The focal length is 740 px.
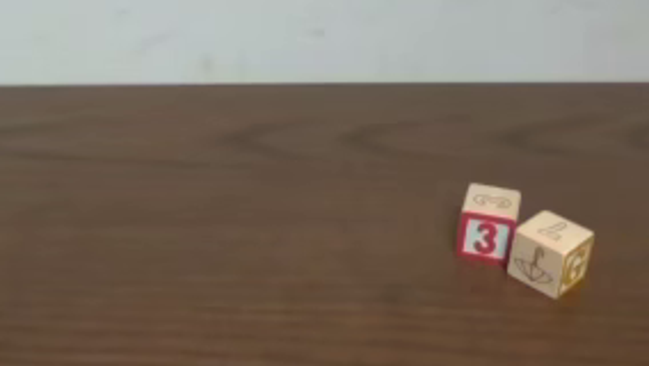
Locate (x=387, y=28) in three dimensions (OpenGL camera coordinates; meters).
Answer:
(0.050, 0.123, -0.597)

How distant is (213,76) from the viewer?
61.6cm

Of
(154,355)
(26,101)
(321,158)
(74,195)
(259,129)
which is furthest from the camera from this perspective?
(26,101)

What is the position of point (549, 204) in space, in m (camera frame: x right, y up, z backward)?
(0.141, -0.014, -0.464)

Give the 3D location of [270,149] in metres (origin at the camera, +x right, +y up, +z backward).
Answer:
(-0.037, 0.023, -0.523)

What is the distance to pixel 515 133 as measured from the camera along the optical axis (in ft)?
1.795

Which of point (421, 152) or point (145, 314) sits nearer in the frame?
point (145, 314)

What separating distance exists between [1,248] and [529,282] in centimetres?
29.3

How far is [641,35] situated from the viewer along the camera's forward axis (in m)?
0.605

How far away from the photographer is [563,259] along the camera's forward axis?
365 millimetres

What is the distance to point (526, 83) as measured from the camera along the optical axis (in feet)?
2.059

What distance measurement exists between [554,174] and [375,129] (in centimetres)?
13.4

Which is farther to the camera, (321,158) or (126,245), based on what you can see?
(321,158)

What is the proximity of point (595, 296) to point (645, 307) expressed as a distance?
2.5cm

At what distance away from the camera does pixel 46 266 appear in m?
0.405

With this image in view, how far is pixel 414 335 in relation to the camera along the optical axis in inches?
14.06

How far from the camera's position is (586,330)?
1.184 ft

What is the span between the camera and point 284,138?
538mm

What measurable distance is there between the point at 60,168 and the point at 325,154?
0.179 meters

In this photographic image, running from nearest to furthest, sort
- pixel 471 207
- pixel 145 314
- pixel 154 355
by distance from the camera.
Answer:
pixel 154 355, pixel 145 314, pixel 471 207

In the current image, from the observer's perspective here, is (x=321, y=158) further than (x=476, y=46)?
No

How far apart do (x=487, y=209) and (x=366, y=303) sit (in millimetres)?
83

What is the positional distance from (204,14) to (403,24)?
0.157 metres
